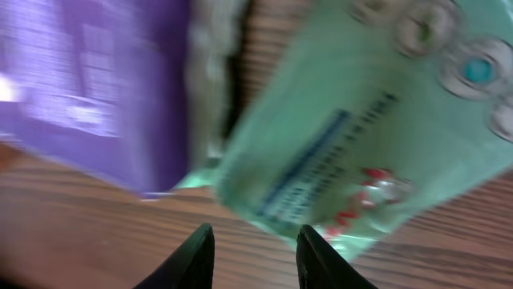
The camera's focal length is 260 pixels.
### Of the green packet at (374, 132) or the purple pack, which would a right-moving sweep hit last?
the green packet

### Which side edge of the image, right or left, would the purple pack reach first if pushed sideways along the shortest route out?
left

